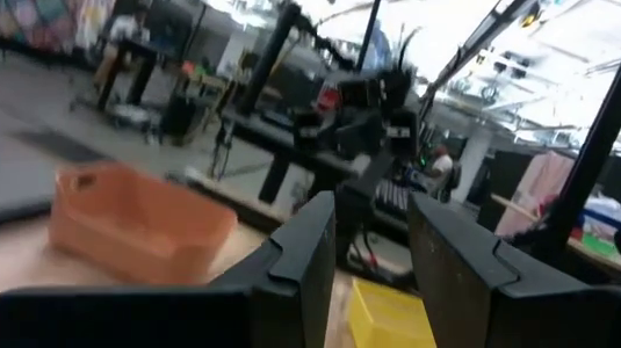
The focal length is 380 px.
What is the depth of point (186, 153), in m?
4.055
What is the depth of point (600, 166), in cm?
65.7
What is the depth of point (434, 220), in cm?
8.5
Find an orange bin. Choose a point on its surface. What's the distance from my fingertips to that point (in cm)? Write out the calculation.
Where the fingertips would meet: at (373, 208), depth: about 11.0 cm
Orange bin: at (130, 220), depth: about 54.6 cm
Ahead = object depth - fingertip depth = 54.6 - 11.0 = 43.6 cm
Right of the fingertips: about -31.5 cm
Down from the fingertips: about 9.6 cm
Straight-line distance = sqrt(ahead^2 + right^2 + down^2) = sqrt(43.6^2 + (-31.5)^2 + 9.6^2) = 54.6 cm
